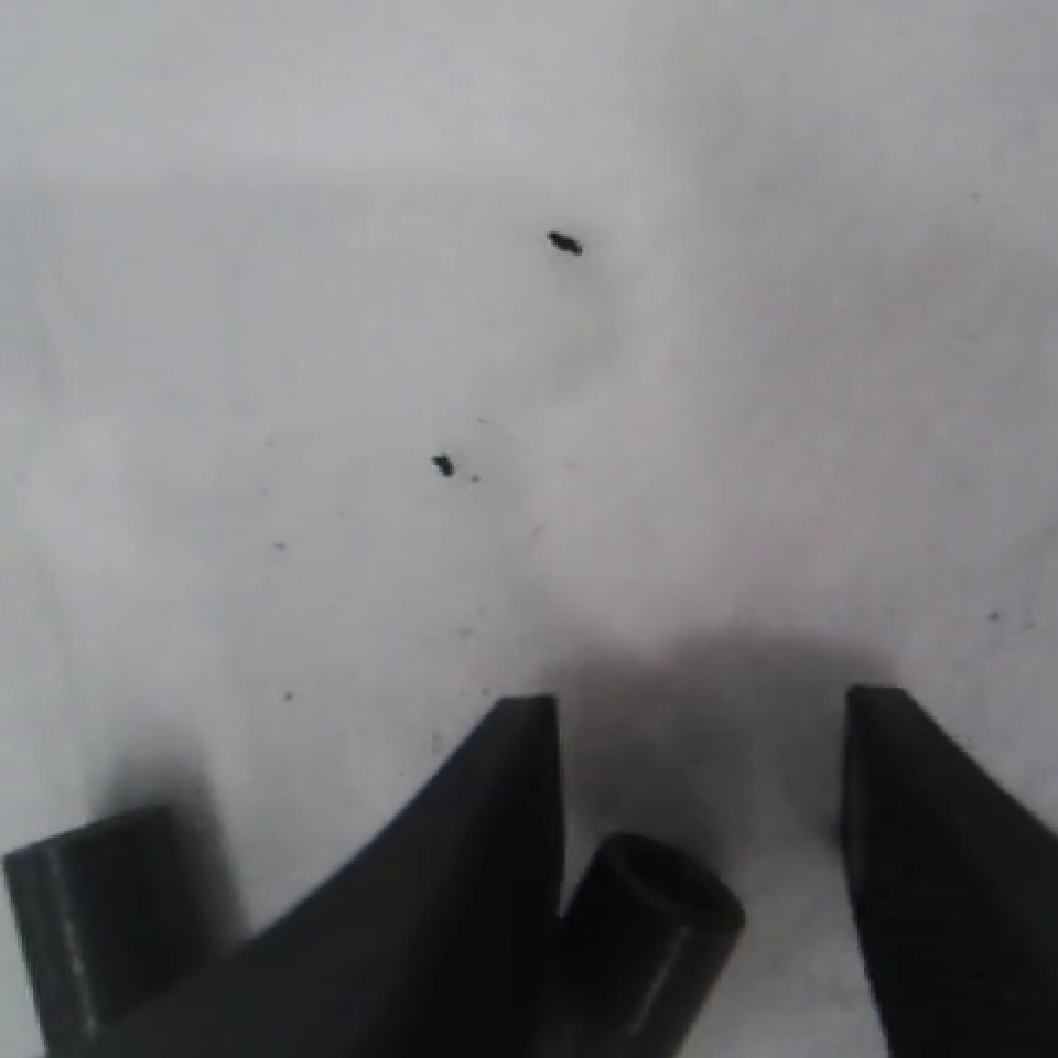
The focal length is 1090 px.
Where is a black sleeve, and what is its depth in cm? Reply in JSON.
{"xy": [653, 924], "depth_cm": 10.6}
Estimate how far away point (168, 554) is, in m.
0.135
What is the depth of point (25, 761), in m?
0.136
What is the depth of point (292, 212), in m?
0.135
